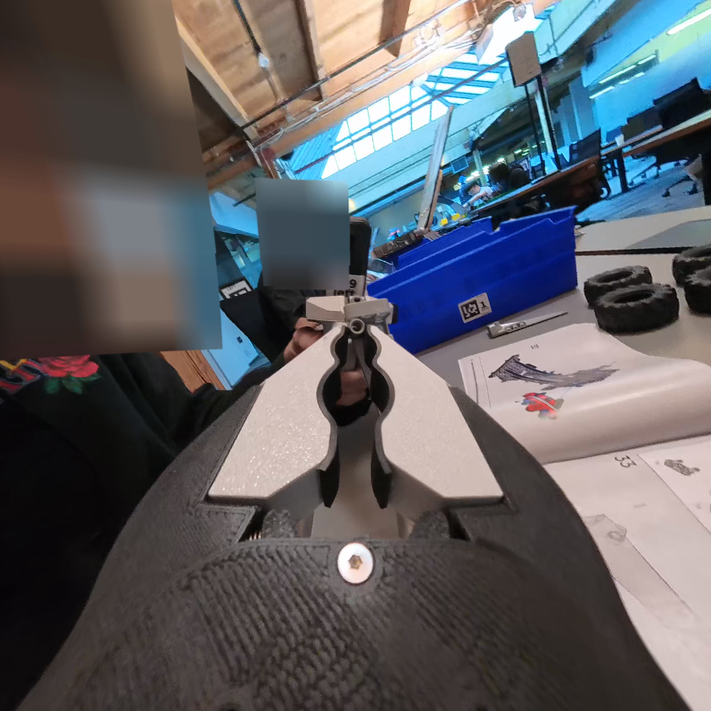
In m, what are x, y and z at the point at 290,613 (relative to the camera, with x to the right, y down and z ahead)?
(-0.010, 0.038, 0.044)

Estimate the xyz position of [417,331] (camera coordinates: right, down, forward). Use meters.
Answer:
(0.088, -0.033, 0.424)

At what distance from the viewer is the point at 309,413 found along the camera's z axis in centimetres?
8.4

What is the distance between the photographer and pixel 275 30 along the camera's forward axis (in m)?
3.26

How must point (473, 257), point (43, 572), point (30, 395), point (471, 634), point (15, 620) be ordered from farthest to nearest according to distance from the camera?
point (473, 257) > point (30, 395) > point (43, 572) > point (15, 620) > point (471, 634)

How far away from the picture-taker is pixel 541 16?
178.51 inches

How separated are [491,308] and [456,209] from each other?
14.884ft

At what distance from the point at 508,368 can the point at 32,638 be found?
39.8 centimetres

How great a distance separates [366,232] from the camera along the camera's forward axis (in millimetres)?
288

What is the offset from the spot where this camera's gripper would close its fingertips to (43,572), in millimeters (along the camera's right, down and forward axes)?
(-211, 162, 50)

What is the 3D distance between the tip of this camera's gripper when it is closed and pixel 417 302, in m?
0.27

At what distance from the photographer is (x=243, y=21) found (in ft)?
9.37

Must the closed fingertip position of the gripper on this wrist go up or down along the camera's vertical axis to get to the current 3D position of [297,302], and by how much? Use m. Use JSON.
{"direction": "up", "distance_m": 0.191}

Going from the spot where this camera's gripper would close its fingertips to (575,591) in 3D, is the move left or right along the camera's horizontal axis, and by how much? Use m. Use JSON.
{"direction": "right", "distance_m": 0.037}

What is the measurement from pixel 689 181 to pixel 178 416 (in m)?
5.69

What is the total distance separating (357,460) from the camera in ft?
0.88

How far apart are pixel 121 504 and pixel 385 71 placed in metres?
5.77

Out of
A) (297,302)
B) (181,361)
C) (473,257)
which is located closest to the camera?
(473,257)

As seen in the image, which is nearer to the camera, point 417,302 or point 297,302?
point 417,302

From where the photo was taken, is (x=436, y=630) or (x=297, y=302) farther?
(x=297, y=302)

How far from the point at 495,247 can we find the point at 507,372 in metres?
0.18

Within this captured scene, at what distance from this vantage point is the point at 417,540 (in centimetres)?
5.3

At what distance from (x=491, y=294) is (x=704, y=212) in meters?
0.37

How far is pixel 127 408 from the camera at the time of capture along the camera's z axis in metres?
0.31

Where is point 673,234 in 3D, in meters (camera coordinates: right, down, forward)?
(0.447, -0.169, 0.419)

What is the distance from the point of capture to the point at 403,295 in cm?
40.1

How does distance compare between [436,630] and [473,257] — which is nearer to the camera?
[436,630]
